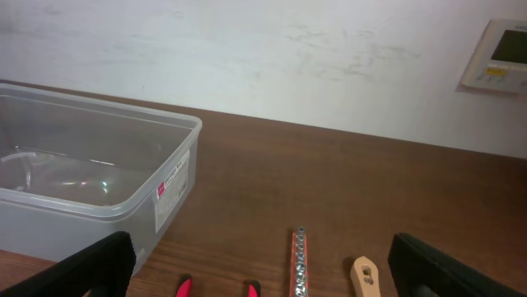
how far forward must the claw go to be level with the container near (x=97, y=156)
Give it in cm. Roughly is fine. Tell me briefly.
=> Around 29 centimeters to go.
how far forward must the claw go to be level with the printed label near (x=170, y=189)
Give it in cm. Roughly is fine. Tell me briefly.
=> Around 16 centimeters to go.
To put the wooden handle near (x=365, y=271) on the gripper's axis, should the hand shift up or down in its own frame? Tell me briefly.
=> It's down.
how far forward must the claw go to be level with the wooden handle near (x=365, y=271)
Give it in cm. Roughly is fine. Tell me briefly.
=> Around 13 centimeters to go.
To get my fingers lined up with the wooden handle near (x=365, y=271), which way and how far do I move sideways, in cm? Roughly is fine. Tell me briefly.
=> 11 centimeters right, approximately.
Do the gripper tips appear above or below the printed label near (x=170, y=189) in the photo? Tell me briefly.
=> In the photo, the gripper tips are below the printed label near (x=170, y=189).
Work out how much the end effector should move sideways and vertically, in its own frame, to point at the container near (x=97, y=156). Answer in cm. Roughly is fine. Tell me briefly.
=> Go 25 centimeters left and 11 centimeters down.
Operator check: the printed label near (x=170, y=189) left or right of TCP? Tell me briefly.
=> The answer is left.
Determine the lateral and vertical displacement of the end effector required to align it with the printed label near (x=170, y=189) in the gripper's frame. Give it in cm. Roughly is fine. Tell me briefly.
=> Shift 10 centimeters left and 8 centimeters down.
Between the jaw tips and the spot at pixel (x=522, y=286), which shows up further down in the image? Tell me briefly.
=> The spot at pixel (x=522, y=286) is further down in the image.
